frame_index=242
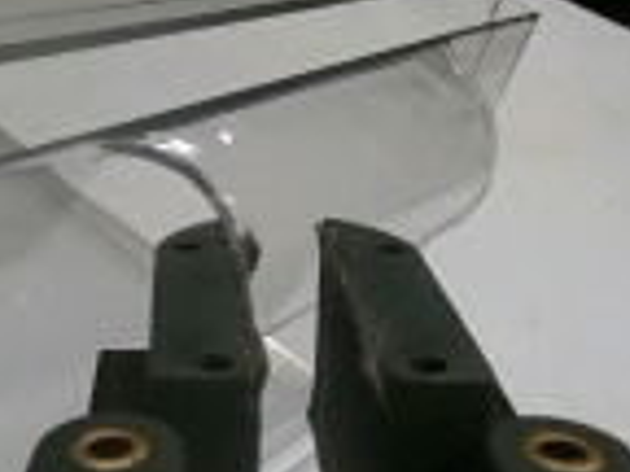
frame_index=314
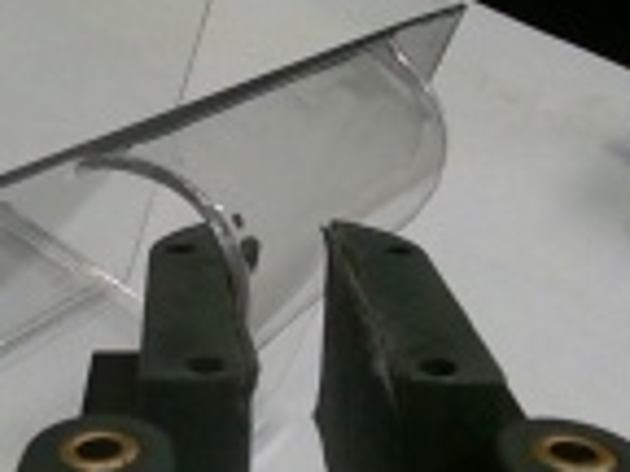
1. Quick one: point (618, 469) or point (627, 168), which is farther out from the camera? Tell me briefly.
Ranking point (627, 168) and point (618, 469) by depth, the farther comes out as point (627, 168).
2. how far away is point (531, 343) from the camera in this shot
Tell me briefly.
The camera is separated from point (531, 343) by 296 millimeters.
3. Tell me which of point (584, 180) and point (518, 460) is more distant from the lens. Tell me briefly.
Between point (518, 460) and point (584, 180), the one that lies farther from the camera is point (584, 180).
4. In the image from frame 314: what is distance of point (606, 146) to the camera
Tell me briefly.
Point (606, 146) is at a depth of 471 millimeters.
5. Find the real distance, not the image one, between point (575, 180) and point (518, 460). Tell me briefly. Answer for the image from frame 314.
distance from point (575, 180) to point (518, 460) is roughly 362 millimeters
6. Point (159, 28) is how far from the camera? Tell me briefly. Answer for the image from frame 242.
The camera sees point (159, 28) at a depth of 98 millimeters.
